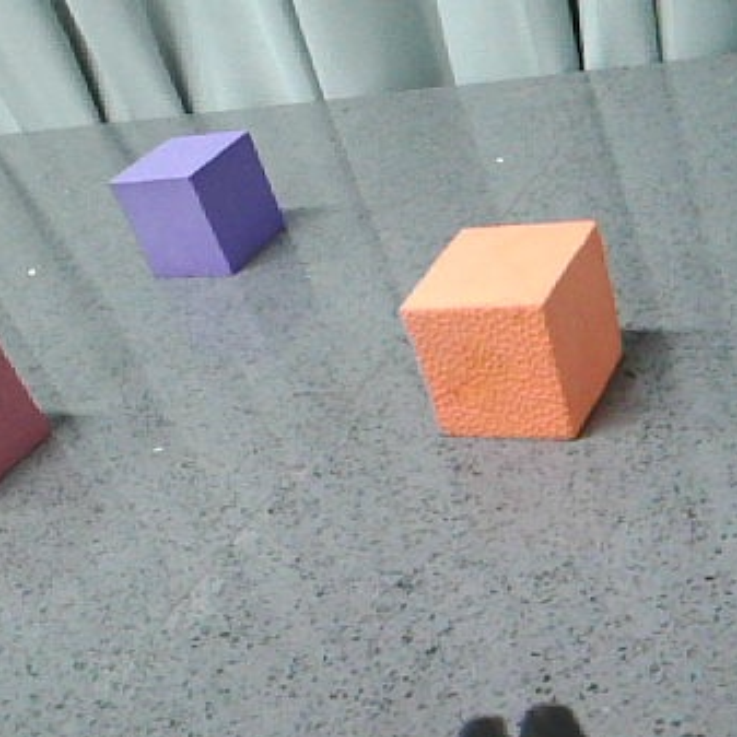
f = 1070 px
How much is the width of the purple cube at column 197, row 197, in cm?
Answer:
7.9 cm
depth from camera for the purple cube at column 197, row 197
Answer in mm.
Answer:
575 mm
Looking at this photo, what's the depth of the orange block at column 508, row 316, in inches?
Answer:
14.9 in
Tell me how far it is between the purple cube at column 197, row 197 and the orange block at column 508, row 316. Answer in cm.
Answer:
27.4 cm
